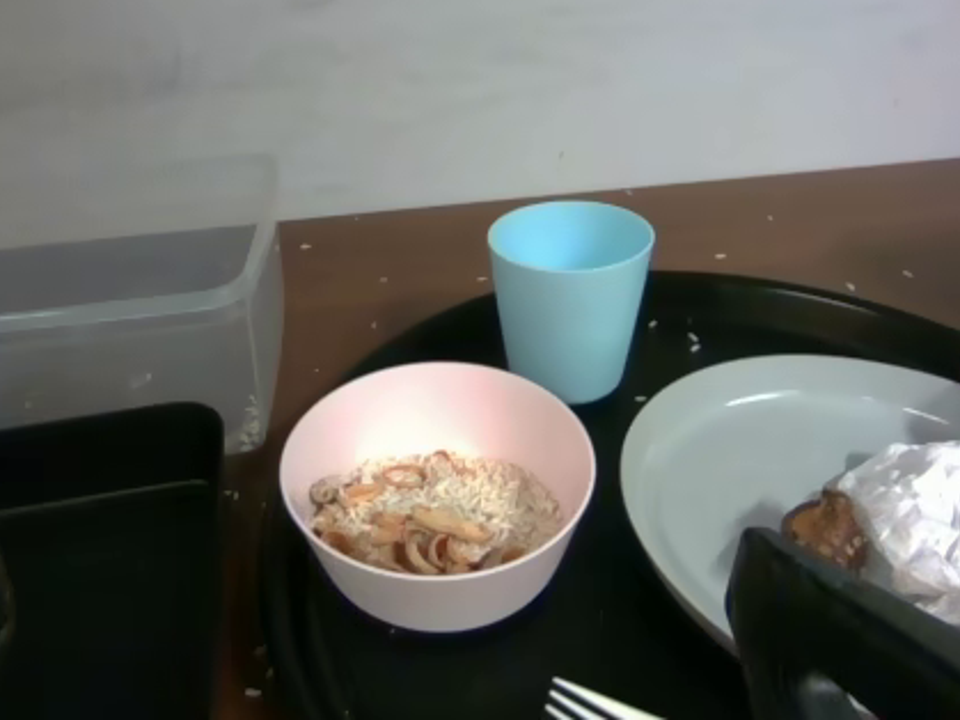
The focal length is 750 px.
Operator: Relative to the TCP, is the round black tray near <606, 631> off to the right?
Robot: yes
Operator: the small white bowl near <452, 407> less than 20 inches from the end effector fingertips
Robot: yes
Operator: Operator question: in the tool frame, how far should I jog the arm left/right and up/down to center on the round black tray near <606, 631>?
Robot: In the gripper's own frame, pointing the fingers straight at the round black tray near <606, 631> calls for a shift of 8.4 centimetres right and 15.0 centimetres down.
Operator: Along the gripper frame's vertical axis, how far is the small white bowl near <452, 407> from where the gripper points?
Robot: The up/down offset of the small white bowl near <452, 407> from the tool axis, in the end effector's frame, is 11.0 centimetres down.
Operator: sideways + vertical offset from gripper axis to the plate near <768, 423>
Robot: In the gripper's own frame, pointing the fingers straight at the plate near <768, 423> calls for a shift of 18.5 centimetres right and 12.9 centimetres down.
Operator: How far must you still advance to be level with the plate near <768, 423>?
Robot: It's 21.9 centimetres.
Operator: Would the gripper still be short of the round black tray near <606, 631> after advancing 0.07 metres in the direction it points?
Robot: yes
